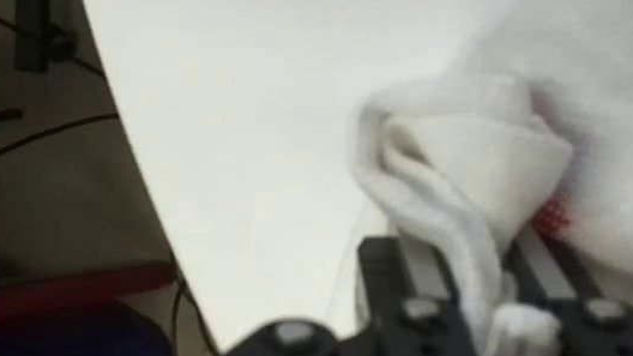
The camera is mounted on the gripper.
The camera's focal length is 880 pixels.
Find which of point (95, 173) and point (570, 266) lies farther from the camera. Reply in plain English.
Point (95, 173), I'd say.
What's the camera's distance to point (468, 223)? A rough figure will do. Reply in plain English.
Depth: 152 millimetres.
How far away from the viewer does point (219, 82) sit? A rough figure will do. Reply in plain English.
Roughly 227 millimetres from the viewpoint.
How far is point (2, 347) from where the picture was taken? A rough figure will do. Reply in plain English.
1127 millimetres or so.
For this image, determine the depth of point (572, 110). A rough figure will do. Reply in plain English.
166 millimetres.
I need the actual distance from point (48, 124) to point (572, 110), not the on-screen one. A rough figure will do. Reply in plain English.
Somewhere around 1486 millimetres.
From the camera, how far is point (48, 124)? A rough figure will do. Reply in plain English.
Point (48, 124) sits about 1553 millimetres away.
What distance separates point (570, 266) from point (95, 173)? A rough figure will do. Reply in plain English.
I'd say 1389 millimetres.
